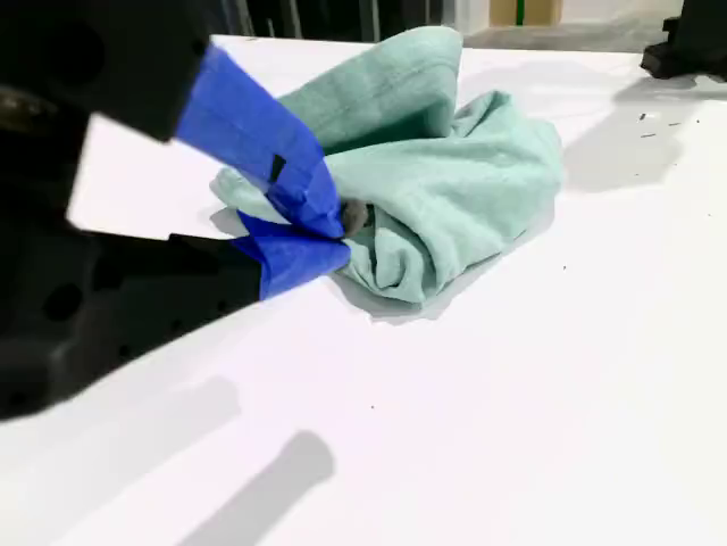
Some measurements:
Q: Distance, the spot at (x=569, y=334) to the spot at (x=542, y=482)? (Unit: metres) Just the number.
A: 0.049
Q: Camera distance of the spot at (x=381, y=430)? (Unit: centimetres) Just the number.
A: 12.0
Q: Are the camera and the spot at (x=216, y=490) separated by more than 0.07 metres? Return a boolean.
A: true
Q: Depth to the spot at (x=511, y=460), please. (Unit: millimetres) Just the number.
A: 110
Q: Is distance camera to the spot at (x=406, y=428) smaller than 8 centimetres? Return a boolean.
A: false
